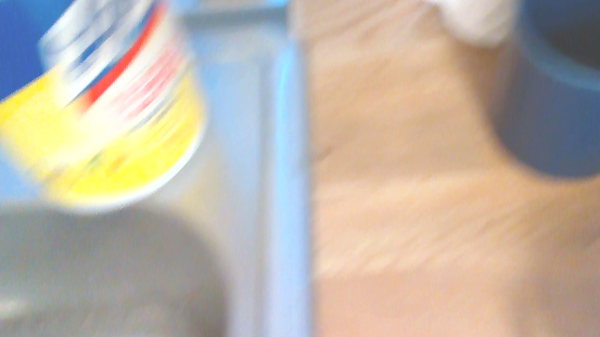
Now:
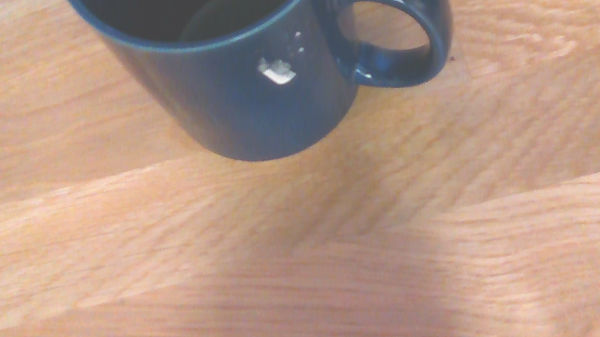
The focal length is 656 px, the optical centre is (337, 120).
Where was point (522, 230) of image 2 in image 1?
out of view
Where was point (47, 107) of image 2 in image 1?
[396, 124]
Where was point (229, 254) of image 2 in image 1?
[540, 242]
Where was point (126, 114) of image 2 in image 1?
[455, 137]
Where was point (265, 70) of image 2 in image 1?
out of view
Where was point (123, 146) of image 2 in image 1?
[454, 158]
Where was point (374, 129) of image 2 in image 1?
out of view
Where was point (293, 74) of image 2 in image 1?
out of view
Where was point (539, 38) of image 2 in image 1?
out of view
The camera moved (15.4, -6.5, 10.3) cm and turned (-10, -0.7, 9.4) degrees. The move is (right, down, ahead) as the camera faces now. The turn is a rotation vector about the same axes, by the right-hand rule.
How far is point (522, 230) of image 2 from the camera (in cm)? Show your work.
In image 1: out of view, so can't triangulate
Depth ≈ 23.8 cm
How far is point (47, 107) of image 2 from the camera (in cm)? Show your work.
In image 1: (396, 124)
Lens distortion: small
Without the rotation = (396, 124) rotated by (10, 0.7, -9.4) degrees = (395, -2)
Disparity in x = 395 − 47 = 348 px
Pixels from centre = 395 − 337 = 58 px
Depth = (focal length × move right − pixels from centre × move ahead) ÷ disparity = (656 × 15.4 − 58 × 10.3) ÷ 348 = (10102.4 − 597.4) ÷ 348 = 9505 ÷ 348 = 27.3 cm
